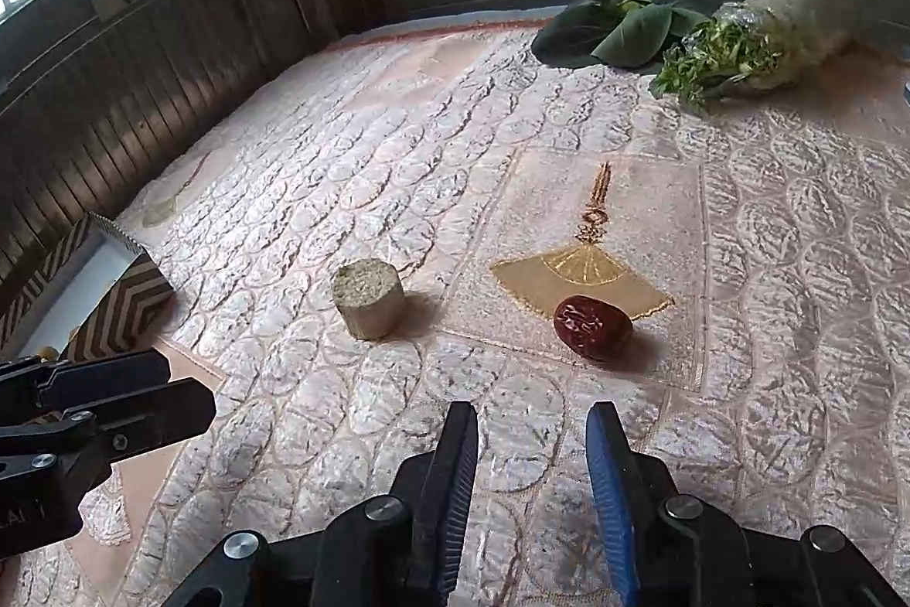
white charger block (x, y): No white charger block in view
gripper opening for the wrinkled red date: 2.8 cm
